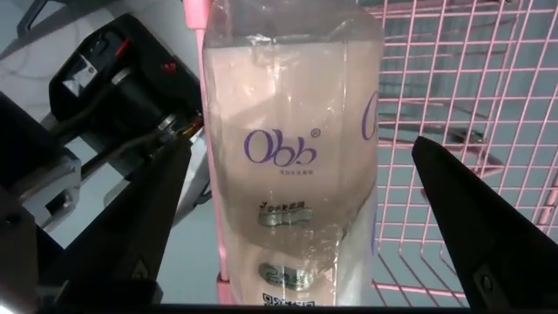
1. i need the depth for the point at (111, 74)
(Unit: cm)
I'd estimate 65.5cm.
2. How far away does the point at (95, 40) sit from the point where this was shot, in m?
Estimated at 0.644m.
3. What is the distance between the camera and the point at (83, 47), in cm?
64.5cm.
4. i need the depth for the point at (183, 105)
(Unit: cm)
Somewhere near 67.1cm.
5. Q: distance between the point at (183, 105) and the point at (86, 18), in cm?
Roughly 27.6cm.
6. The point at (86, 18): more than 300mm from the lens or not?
yes
